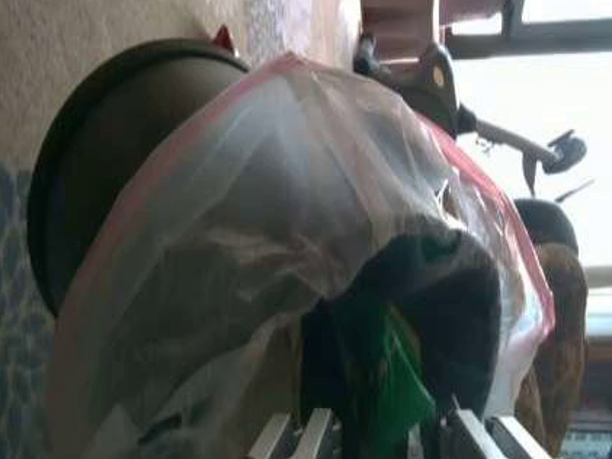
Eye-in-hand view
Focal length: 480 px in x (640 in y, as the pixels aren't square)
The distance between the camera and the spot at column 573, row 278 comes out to 5 feet.
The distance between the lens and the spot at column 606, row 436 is 11 feet.
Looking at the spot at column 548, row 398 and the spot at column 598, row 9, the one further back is the spot at column 598, row 9.
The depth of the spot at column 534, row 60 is 10 feet.
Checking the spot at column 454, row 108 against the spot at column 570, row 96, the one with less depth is the spot at column 454, row 108.
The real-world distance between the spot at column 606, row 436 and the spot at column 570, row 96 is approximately 6 feet.
